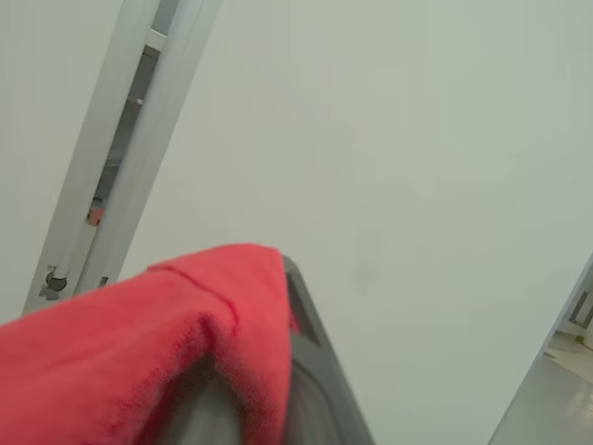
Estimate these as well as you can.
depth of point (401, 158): 70.5 cm.
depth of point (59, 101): 45.0 cm.
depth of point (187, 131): 52.8 cm.
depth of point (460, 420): 104.8 cm.
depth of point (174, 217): 55.3 cm.
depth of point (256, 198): 60.2 cm.
